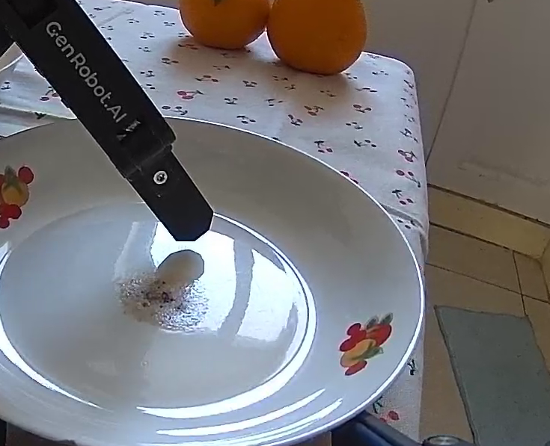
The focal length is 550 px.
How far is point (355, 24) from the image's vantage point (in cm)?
42.0

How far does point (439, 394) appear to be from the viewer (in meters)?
0.912

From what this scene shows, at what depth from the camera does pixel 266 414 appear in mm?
140

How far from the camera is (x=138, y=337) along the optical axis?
6.11 inches

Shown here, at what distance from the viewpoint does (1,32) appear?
0.146 m

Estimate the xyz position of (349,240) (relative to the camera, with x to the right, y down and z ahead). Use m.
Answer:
(0.026, 0.006, 0.191)

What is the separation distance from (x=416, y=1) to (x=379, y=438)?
3.725 feet

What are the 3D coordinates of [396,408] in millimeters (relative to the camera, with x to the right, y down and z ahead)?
(44, 62, 182)

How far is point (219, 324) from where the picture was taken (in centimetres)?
16.5

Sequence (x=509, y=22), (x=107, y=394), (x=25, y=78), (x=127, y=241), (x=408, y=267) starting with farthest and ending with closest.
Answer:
(x=509, y=22) > (x=25, y=78) > (x=127, y=241) > (x=408, y=267) > (x=107, y=394)

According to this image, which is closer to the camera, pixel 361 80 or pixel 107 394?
pixel 107 394

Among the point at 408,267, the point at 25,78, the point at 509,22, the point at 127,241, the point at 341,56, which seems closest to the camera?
the point at 408,267

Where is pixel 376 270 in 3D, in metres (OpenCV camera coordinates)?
(0.032, 0.015, 0.175)

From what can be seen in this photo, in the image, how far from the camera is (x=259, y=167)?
0.709ft

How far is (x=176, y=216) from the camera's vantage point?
16.7cm

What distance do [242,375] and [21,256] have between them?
0.086 m

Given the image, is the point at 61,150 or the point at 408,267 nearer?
the point at 408,267

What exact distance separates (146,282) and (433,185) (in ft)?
3.969

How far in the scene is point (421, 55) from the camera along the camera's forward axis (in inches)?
45.05

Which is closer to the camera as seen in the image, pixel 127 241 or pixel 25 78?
pixel 127 241

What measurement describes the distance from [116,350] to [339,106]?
29.4 centimetres

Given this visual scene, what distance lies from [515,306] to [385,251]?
110.5cm

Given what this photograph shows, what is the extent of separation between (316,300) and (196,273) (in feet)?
0.131
